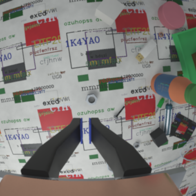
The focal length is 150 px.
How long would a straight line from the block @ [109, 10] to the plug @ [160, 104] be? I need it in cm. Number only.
20
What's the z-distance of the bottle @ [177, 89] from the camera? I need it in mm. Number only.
194
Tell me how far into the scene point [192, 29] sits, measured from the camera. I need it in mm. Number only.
246
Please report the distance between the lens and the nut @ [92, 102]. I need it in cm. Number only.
27
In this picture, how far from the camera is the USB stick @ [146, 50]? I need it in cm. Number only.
25
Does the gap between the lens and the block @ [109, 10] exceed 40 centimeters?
nope
